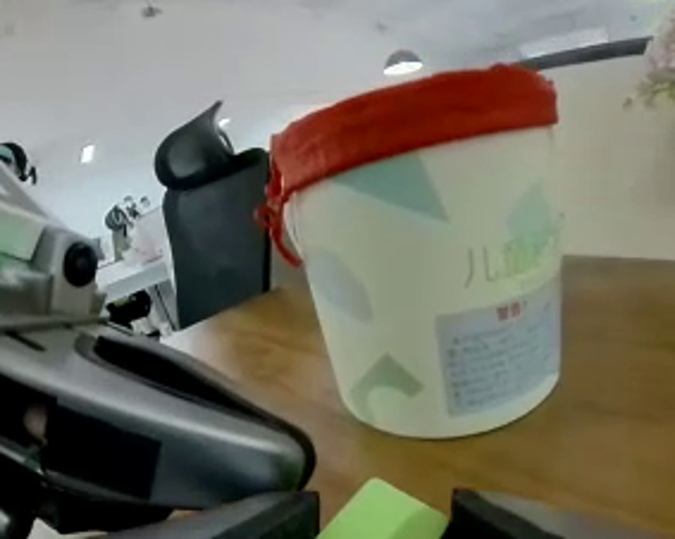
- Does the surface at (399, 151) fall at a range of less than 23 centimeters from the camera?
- Yes
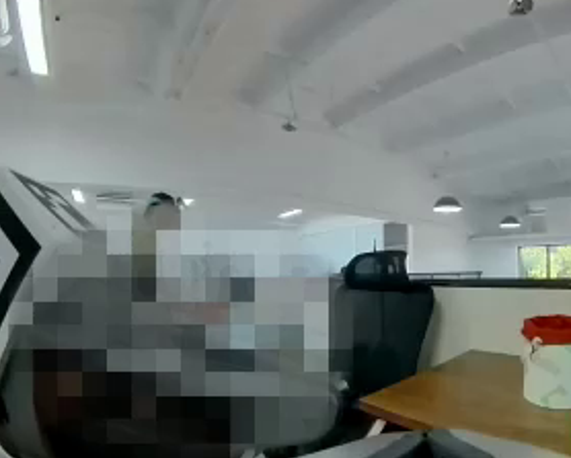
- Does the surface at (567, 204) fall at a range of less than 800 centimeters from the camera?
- Yes
